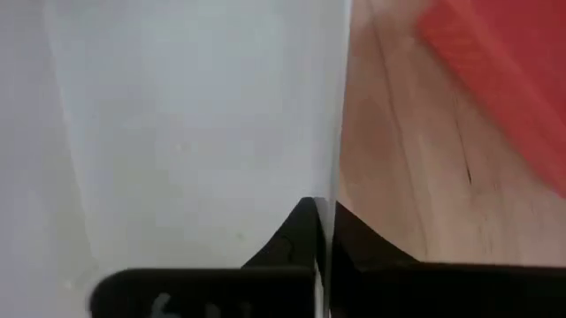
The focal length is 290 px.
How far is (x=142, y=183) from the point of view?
186 millimetres

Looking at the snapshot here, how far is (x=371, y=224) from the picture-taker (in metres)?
0.17

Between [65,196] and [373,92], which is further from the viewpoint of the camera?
[65,196]

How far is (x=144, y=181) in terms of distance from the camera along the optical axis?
0.607 feet

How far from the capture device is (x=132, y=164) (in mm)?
183

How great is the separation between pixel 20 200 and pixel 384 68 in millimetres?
234

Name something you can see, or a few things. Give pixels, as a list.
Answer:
- thin wall (333, 132)

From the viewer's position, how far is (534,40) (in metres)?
0.14

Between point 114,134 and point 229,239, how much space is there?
9.9 centimetres

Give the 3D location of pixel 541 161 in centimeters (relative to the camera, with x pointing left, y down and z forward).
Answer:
(-14.0, 0.0, 15.5)

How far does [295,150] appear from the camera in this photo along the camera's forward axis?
0.17 metres

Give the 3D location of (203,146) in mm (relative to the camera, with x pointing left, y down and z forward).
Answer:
(51, -9, 178)

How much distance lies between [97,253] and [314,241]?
195 millimetres

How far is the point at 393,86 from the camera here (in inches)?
5.88

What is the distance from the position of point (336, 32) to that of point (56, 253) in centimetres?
23.1

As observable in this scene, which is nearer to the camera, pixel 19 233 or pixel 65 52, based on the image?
pixel 65 52

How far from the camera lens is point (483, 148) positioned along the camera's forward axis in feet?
0.52
